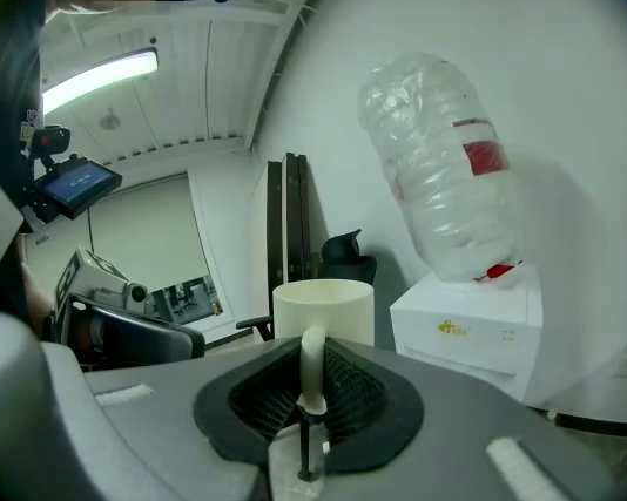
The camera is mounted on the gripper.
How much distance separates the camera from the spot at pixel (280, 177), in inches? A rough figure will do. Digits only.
52
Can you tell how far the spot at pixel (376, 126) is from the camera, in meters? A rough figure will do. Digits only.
0.34
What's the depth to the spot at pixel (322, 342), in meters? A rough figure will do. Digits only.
0.10
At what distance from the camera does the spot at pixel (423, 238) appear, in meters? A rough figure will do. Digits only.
0.33
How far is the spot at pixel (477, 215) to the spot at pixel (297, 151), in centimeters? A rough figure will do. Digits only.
153
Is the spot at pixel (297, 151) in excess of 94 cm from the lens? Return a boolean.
true
